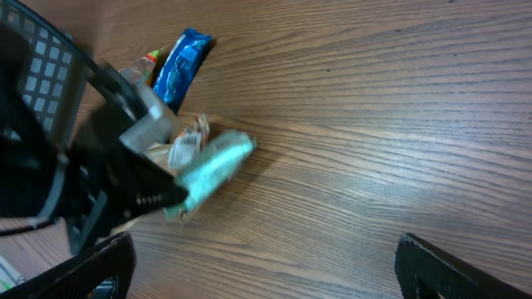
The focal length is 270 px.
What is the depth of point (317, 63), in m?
0.333
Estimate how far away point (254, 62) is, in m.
0.380
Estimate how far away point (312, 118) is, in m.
0.326
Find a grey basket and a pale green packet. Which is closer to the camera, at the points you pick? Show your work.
Grey basket: pixel (54, 73), depth ≈ 53.9 cm
Pale green packet: pixel (214, 163), depth ≈ 28.4 cm
Compare the depths: 28.4 < 53.9
Closer to the camera: pale green packet
